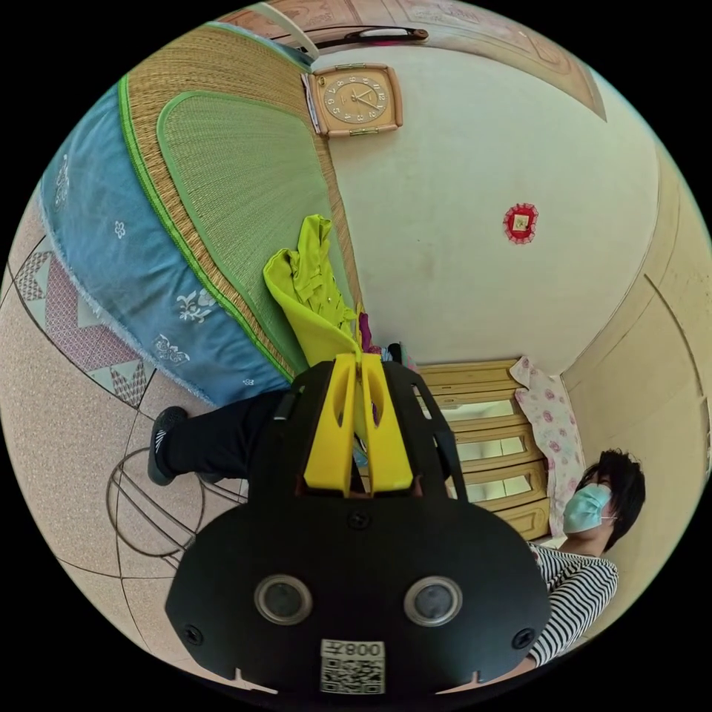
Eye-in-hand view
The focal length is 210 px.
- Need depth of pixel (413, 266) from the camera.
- 1.26 m
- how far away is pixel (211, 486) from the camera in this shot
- 0.61 m
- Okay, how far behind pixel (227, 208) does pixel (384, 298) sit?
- 1.26 m
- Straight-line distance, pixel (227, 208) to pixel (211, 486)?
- 0.91 m
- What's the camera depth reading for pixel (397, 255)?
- 1.20 m
